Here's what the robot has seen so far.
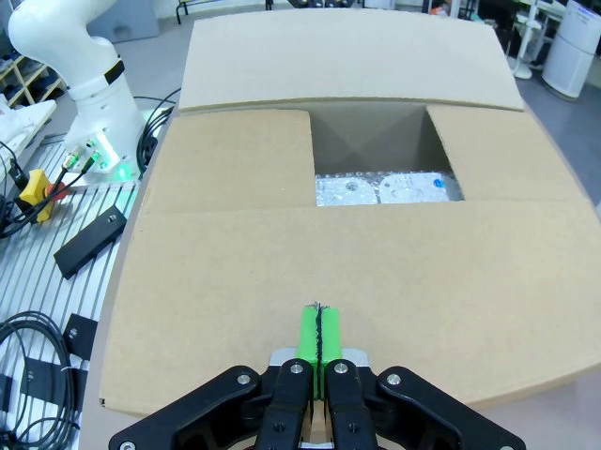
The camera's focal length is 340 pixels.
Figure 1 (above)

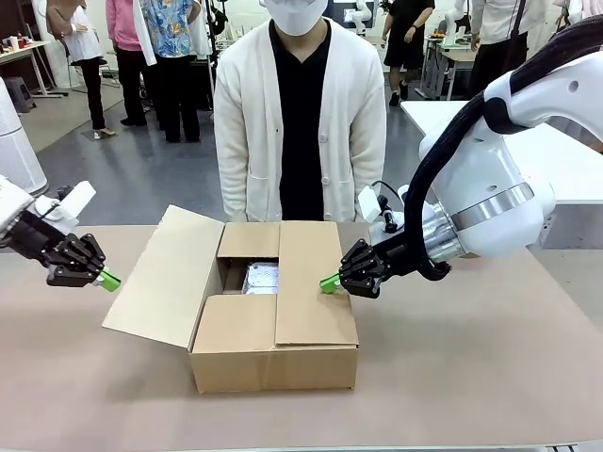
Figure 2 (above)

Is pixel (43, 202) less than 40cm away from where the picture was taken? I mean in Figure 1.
No.
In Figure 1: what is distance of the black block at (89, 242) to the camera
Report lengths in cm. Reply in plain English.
The distance between the camera and the black block at (89, 242) comes out to 49.6cm.
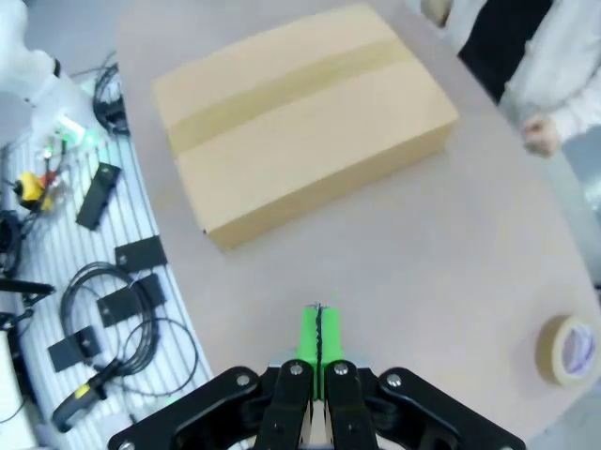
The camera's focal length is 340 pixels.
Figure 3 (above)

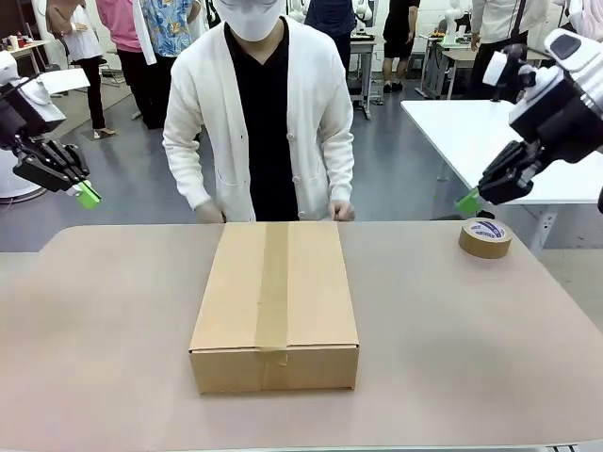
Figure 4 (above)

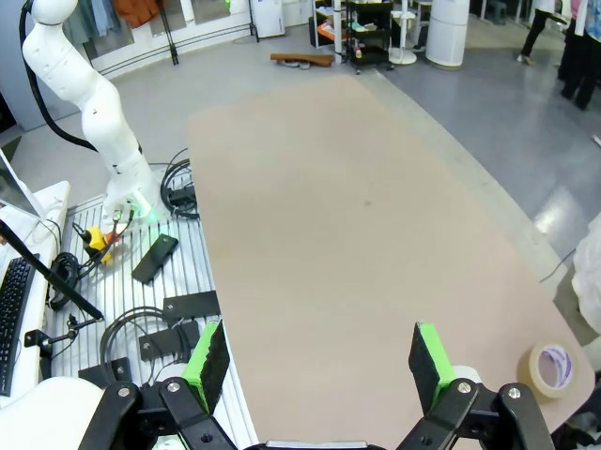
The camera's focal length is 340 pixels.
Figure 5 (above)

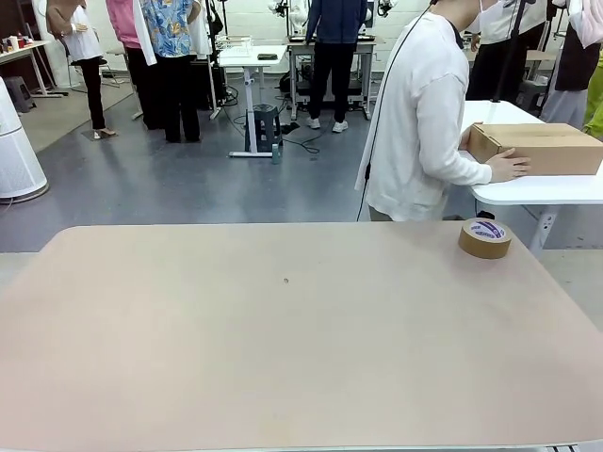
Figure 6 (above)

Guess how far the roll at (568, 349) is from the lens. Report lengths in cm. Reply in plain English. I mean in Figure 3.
From where the picture was taken, the roll at (568, 349) is about 39.7cm away.
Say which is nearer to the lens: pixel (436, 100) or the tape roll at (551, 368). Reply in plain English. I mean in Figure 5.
Checking pixel (436, 100) against the tape roll at (551, 368), the one with less depth is the tape roll at (551, 368).
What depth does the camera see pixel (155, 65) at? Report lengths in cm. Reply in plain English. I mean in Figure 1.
Looking through the camera, pixel (155, 65) is about 236.0cm away.
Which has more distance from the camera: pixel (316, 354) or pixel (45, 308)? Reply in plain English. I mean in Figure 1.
Seen from the camera, of pixel (45, 308) and pixel (316, 354) the further one is pixel (45, 308).
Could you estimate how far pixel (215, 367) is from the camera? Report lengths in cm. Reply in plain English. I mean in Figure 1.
The camera depth at pixel (215, 367) is 15.1cm.
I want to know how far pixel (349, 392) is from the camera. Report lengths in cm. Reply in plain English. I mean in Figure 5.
Seen from the camera, pixel (349, 392) lies at a depth of 49.1cm.
